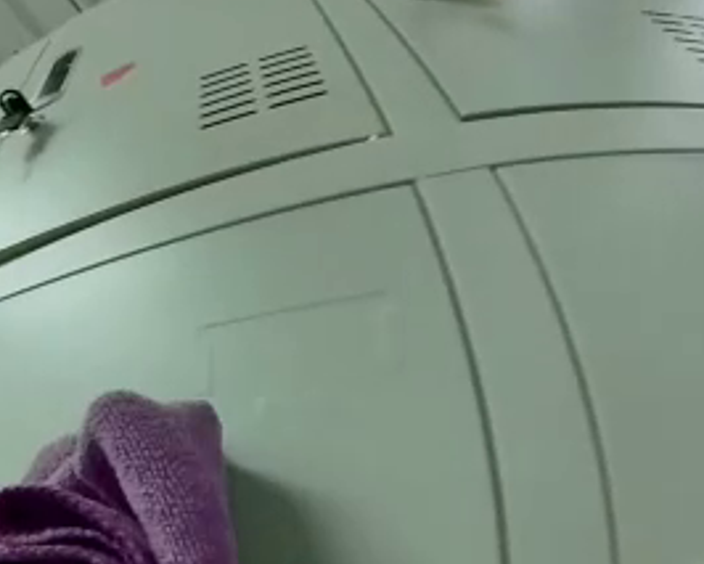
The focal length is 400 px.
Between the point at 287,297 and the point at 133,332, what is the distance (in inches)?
2.44

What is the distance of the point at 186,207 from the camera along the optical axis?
174 millimetres

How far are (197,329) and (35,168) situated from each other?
196mm

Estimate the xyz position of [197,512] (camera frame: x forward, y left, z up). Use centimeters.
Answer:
(7.3, 3.1, -5.0)

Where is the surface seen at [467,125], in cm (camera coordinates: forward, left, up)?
(18.7, -5.2, 6.8)

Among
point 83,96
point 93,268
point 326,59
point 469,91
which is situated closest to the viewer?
point 93,268

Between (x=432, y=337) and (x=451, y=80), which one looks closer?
(x=432, y=337)

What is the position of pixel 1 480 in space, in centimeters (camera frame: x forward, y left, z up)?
(10.3, 13.6, -7.5)

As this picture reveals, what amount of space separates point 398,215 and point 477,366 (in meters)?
0.063

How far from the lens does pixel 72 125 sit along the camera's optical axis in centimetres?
23.7

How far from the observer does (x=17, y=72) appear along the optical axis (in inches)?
14.63

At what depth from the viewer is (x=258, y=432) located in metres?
0.116

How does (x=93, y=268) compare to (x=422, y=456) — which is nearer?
(x=422, y=456)

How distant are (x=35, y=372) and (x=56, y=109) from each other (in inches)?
9.41

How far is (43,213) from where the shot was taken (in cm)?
18.7

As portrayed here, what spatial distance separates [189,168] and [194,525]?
6.58 inches

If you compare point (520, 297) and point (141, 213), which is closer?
point (520, 297)

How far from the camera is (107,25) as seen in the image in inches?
14.00

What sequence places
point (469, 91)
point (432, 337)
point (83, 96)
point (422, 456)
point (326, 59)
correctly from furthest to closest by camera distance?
point (83, 96)
point (326, 59)
point (469, 91)
point (432, 337)
point (422, 456)

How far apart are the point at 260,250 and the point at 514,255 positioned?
90 mm

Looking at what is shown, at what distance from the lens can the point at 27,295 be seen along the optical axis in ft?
0.515

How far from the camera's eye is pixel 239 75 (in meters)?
0.233

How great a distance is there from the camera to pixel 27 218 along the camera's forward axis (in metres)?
0.187
